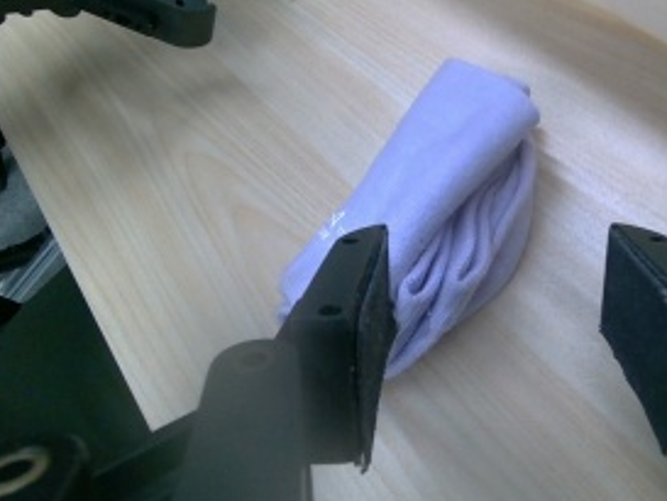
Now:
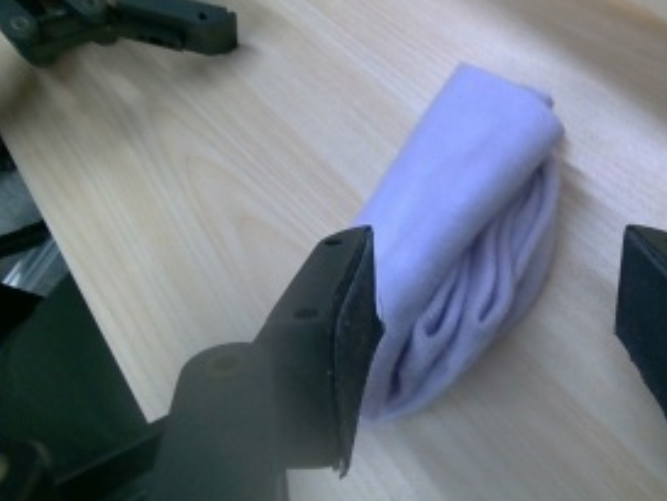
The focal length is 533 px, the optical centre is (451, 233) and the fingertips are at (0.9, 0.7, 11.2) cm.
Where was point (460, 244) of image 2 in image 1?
[444, 213]
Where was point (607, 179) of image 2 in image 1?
[580, 166]
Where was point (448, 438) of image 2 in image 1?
[428, 405]
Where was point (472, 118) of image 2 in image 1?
[456, 105]
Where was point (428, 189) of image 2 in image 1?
[414, 168]
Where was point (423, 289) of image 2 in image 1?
[408, 253]
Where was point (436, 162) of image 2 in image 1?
[421, 146]
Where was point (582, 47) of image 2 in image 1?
[559, 50]
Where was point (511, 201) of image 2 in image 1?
[492, 179]
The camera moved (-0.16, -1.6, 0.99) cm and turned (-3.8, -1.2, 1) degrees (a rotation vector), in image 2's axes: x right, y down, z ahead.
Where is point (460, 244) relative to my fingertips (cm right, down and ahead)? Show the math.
In image 1: (444, 213)
Lens distortion: small
With the camera's turn undone = (444, 213) rotated by (3.8, 1.2, -1) degrees = (455, 177)
Shift in y = 177 - 244 = -67 px
Pixels from centre = 177 - 233 = -56 px
Depth = (focal length * move down - pixels from centre * move ahead) / shift = (533 * (-1.6) - (-56) * 0.99) / (-67) = (-852.8 - (-55.44)) / (-67) = -797.36 / (-67) = 11.9 cm
Right of the camera = (x - centre x) * depth / focal length = (460 - 451) * 11.9 / 533 = 0.2 cm
Down from the camera = (y - centre y) * depth / focal length = (244 - 233) * 11.9 / 533 = 0.2 cm
Offset = (right, down, depth) - fingertips = (0.2, 0.2, 11.9) - (0.9, 0.7, 11.2) = (-0.7, -0.5, 0.7) cm
Between the fingers? maybe
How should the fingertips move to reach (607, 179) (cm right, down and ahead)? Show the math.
In image 1: (580, 166)
Lens distortion: small
With the camera's turn undone = (580, 166) rotated by (3.8, 1.2, -1) degrees = (592, 127)
Shift in y = 127 - 179 = -52 px
Pixels from centre = 127 - 233 = -106 px
Depth = (focal length * move down - pixels from centre * move ahead) / shift = (533 * (-1.6) - (-106) * 0.99) / (-52) = (-852.8 - (-104.94)) / (-52) = -747.86 / (-52) = 14.4 cm
Right of the camera = (x - centre x) * depth / focal length = (607 - 451) * 14.4 / 533 = 4.2 cm
Down from the camera = (y - centre y) * depth / focal length = (179 - 233) * 14.4 / 533 = -1.5 cm
Offset = (right, down, depth) - fingertips = (4.2, -1.5, 14.4) - (0.9, 0.7, 11.2) = (3.3, -2.2, 3.2) cm
Between the fingers? no
